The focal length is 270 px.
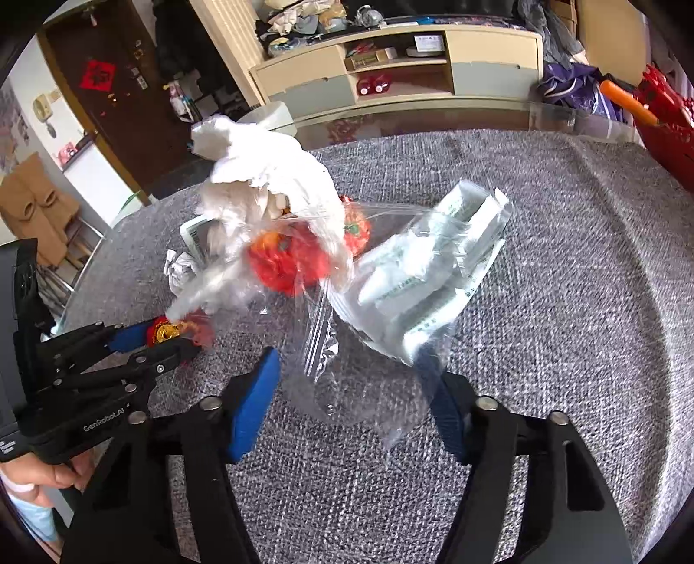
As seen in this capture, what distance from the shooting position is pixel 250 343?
0.510 ft

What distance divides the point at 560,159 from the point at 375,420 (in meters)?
0.263

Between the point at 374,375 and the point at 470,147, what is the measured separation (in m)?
0.214

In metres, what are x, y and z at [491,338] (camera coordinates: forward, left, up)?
(0.117, -0.072, -0.026)

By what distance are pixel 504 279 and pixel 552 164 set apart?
0.479ft

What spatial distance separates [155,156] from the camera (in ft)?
5.043

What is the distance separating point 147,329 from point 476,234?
22.8 cm

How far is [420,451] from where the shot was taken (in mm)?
99

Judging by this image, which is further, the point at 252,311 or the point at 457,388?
the point at 252,311

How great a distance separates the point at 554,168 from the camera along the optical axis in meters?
0.164

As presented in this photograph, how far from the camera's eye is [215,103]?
1451 mm

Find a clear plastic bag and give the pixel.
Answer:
(321,347)

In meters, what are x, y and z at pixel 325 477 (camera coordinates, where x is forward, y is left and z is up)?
(0.103, 0.010, -0.090)

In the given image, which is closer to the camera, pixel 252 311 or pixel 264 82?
pixel 252 311

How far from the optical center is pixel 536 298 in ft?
0.390

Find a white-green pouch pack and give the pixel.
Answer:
[425, 269]

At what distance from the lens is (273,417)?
0.126 meters

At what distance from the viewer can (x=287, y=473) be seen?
0.107m
